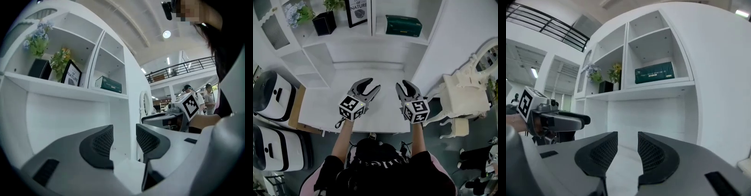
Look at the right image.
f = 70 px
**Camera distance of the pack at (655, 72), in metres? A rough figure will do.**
0.26m

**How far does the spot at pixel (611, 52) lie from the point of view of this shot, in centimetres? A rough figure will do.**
45cm

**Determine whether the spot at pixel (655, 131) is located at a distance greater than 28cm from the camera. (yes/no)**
yes

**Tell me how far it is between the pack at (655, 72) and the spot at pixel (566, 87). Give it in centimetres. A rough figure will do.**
571cm

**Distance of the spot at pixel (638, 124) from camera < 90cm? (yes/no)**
yes

